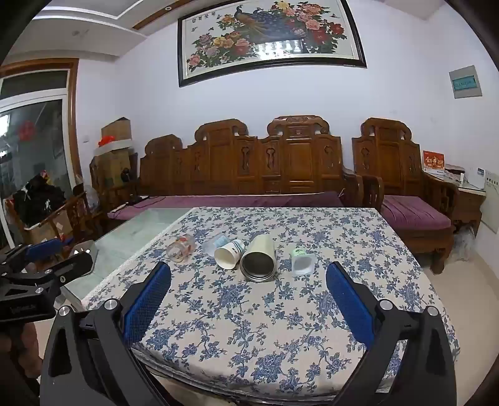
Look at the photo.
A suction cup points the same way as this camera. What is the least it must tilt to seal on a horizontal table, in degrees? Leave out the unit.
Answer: 71
